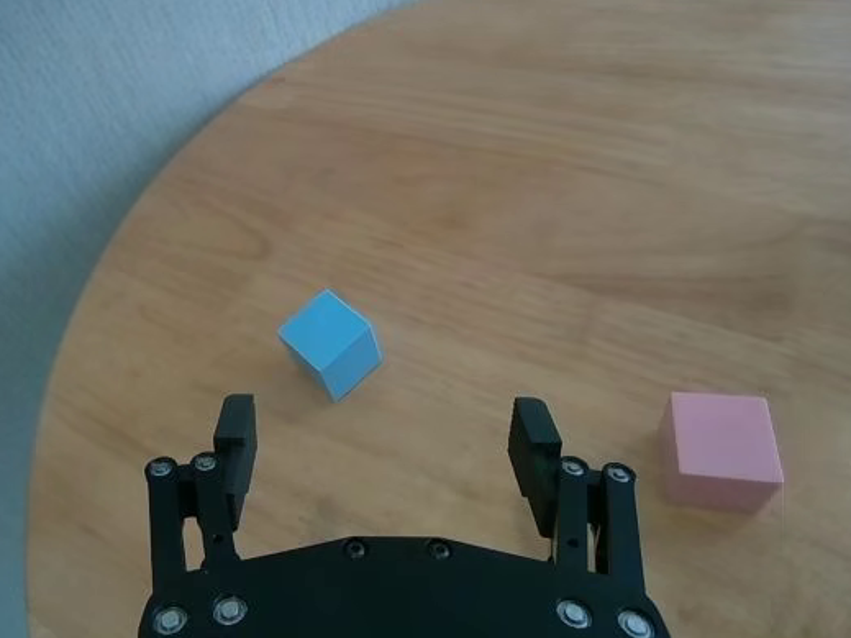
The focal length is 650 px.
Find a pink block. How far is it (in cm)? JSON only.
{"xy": [720, 443], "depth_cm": 21.3}
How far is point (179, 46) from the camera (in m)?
0.427
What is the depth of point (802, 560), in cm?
21.3
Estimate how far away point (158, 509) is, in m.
0.132
